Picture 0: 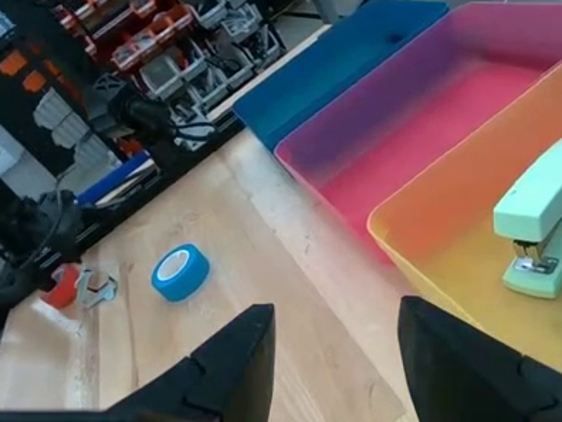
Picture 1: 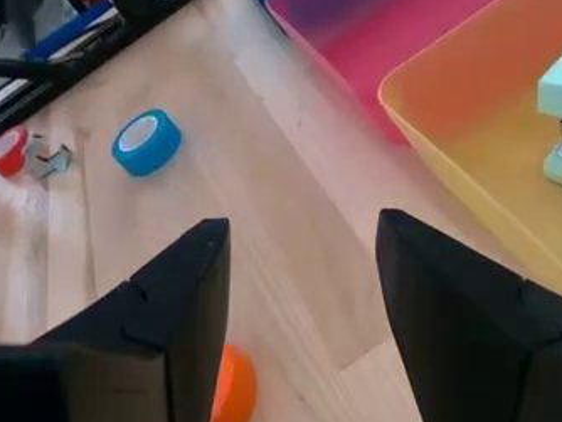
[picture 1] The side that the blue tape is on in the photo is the left.
